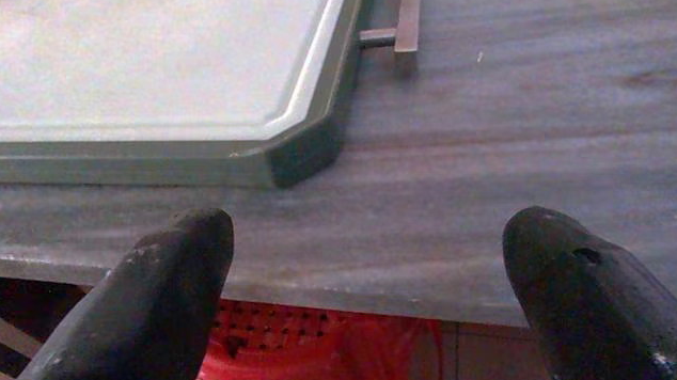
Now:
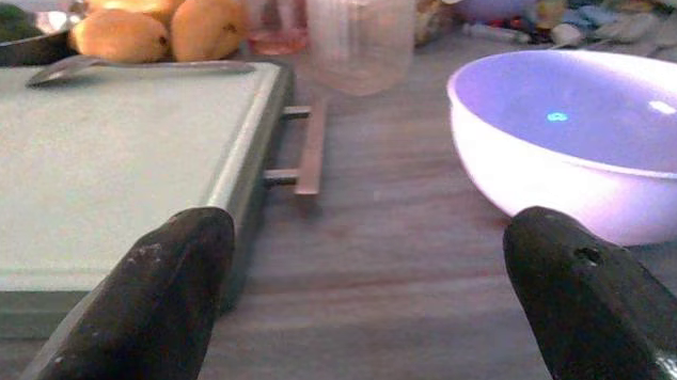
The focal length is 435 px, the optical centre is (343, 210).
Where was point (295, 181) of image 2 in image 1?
[392, 42]
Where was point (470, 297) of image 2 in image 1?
[588, 154]
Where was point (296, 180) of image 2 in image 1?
[393, 41]
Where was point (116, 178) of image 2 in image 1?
[212, 43]
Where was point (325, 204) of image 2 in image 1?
[425, 65]
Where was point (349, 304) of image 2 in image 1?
[453, 160]
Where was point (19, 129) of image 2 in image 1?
[116, 3]
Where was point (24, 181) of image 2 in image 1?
[128, 49]
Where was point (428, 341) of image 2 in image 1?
[540, 195]
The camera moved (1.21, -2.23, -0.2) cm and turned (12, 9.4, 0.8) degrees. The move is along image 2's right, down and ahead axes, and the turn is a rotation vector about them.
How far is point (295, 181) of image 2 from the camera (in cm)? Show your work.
Match in image 1: (392, 42)
Lens distortion: small
With the camera's turn undone = (392, 42) rotated by (-12, -9.4, -0.8) degrees = (318, 141)
Parallax in y = 141 - 181 = -40 px
Pixels from centre = 141 - 210 = -69 px
Depth = (focal length * move down - pixels from centre * move ahead) / parallax = (435 * (-2.23) - (-69) * (-0.2)) / (-40) = (-970.05 - 13.8) / (-40) = -983.85 / (-40) = 24.6 cm
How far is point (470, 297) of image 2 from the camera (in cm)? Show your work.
Match in image 1: (588, 154)
Lens distortion: small
With the camera's turn undone = (588, 154) rotated by (-12, -9.4, -0.8) degrees = (500, 244)
Parallax in y = 244 - 297 = -53 px
Pixels from centre = 244 - 210 = 34 px
Depth = (focal length * move down - pixels from centre * move ahead) / parallax = (435 * (-2.23) - 34 * (-0.2)) / (-53) = (-970.05 - (-6.8)) / (-53) = -963.25 / (-53) = 18.2 cm
